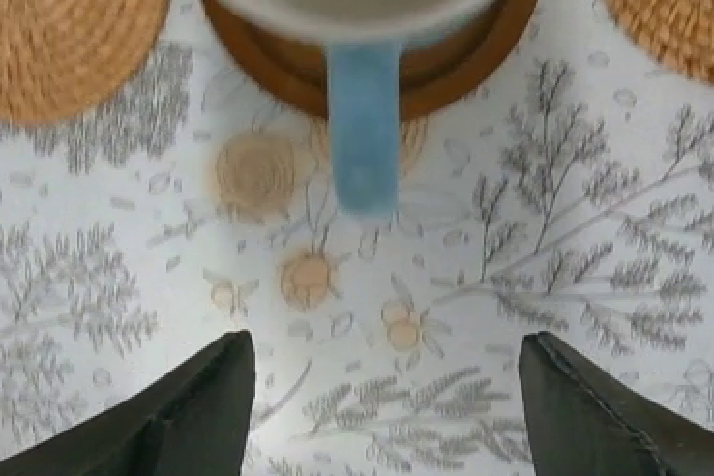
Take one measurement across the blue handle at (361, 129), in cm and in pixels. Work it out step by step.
True size ≈ 1.4 cm
Endpoints: (329, 129), (399, 129)
Size in the image = 399 - 329 = 70 px
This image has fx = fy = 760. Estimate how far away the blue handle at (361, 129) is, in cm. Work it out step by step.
Depth = focal length * true size / size in the image = 760 * 1.4 / 70 = 15.2 cm
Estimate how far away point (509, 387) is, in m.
0.263
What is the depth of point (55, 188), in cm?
26.0
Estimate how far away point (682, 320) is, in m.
0.255
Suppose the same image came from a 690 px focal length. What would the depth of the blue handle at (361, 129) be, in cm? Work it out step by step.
Depth = focal length * true size / size in the image = 690 * 1.4 / 70 = 13.8 cm
